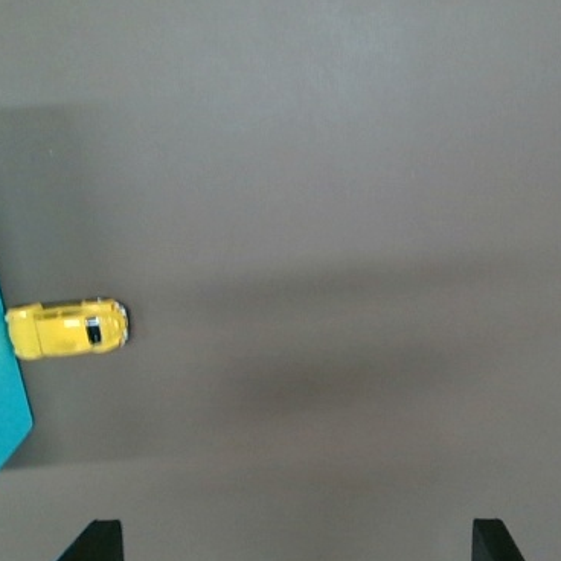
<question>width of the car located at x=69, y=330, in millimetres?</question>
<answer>About 46 mm</answer>
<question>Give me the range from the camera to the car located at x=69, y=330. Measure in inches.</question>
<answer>About 20.4 in</answer>
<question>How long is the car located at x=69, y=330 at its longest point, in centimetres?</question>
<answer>About 11.1 cm</answer>
